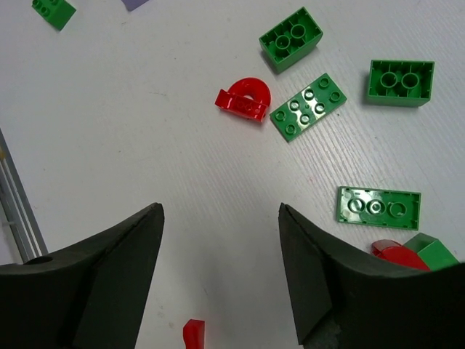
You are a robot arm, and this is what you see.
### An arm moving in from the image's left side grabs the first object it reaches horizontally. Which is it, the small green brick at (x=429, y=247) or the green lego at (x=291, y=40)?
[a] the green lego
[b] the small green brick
a

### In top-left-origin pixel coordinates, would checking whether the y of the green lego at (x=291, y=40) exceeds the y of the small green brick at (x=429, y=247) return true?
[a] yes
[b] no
b

